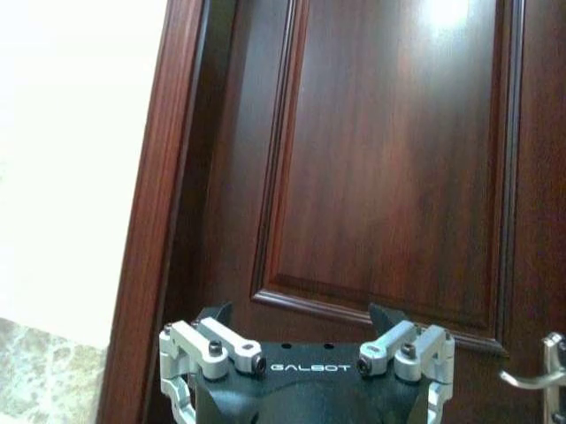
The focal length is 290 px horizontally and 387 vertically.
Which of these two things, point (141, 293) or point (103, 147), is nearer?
point (141, 293)

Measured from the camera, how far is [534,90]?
0.504 metres

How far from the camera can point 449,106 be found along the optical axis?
524 millimetres

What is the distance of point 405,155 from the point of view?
1.731ft

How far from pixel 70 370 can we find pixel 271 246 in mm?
372

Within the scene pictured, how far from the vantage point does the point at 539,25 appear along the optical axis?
0.513 m

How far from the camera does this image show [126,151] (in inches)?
20.67

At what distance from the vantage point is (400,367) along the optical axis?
12.6cm

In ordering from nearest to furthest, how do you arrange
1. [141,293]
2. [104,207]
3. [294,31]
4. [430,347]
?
[430,347], [141,293], [104,207], [294,31]

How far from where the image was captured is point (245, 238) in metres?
0.554

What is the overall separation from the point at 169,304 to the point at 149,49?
0.360 meters

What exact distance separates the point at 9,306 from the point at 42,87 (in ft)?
1.046

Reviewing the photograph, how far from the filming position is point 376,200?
0.527 m

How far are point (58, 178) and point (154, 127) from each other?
0.226 m

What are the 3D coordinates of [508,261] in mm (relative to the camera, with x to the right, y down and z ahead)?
(370, 57, 480)

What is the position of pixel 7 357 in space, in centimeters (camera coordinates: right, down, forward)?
(-48.7, 18.4, 49.7)

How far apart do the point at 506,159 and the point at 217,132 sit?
1.738 feet

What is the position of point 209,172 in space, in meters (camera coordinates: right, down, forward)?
(-0.155, -0.064, 0.565)

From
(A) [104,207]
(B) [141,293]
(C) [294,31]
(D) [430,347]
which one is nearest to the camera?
(D) [430,347]

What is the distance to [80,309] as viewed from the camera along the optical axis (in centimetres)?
50.0

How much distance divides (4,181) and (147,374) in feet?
1.392

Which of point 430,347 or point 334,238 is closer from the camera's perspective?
point 430,347
